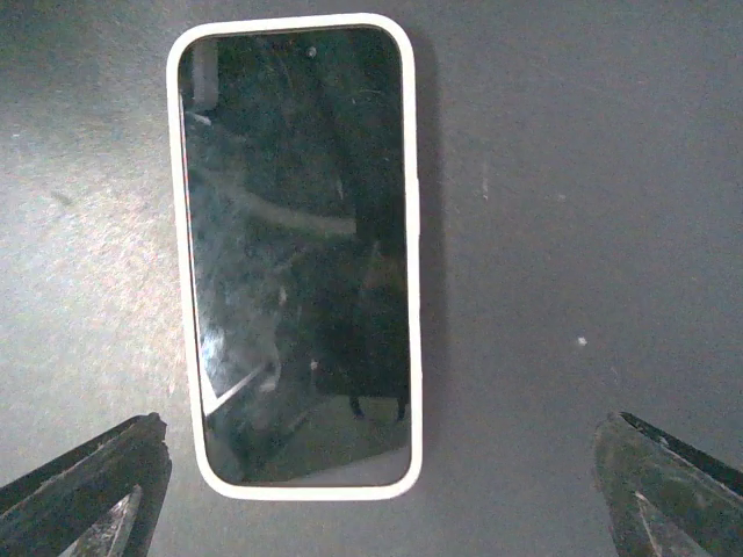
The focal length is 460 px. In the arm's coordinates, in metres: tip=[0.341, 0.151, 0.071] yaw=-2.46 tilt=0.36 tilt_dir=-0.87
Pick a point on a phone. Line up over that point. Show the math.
Phone: at (293, 109)
Where the gripper would land: (379, 366)
Gap right in the image ≈ -0.027 m
Gap up in the image ≈ 0.082 m
Image right, in the arm's axes = (cos(yaw), sin(yaw)) = (cos(-2.46), sin(-2.46)) = (-0.777, -0.630)
Image up, in the arm's axes = (-sin(yaw), cos(yaw)) = (0.630, -0.777)
Move = gap right × image right + gap up × image up = -0.027 × (-0.777, -0.630) + 0.082 × (0.630, -0.777) = (0.073, -0.047) m
New position = tip + move = (0.341, 0.151) + (0.073, -0.047) = (0.414, 0.104) m
Length of the move = √(0.073² + (-0.047)²) = 0.087 m
Lined up already (within 0.02 m)? 0.087 ≥ 0.02, so no
